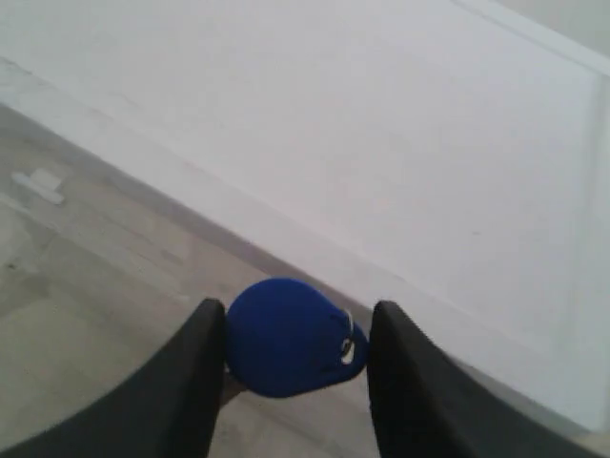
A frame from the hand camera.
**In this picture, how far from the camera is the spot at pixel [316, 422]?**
13.4 inches.

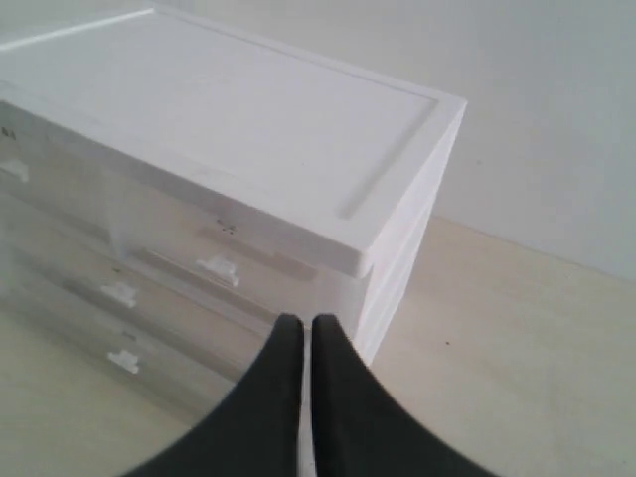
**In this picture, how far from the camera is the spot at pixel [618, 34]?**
19.3 inches.

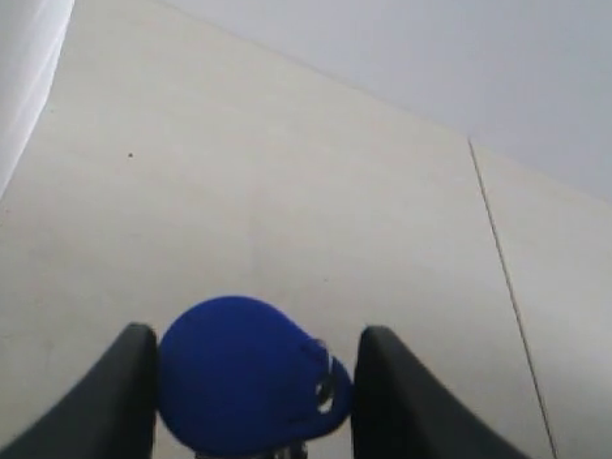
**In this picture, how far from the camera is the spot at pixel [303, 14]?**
24.1 inches.

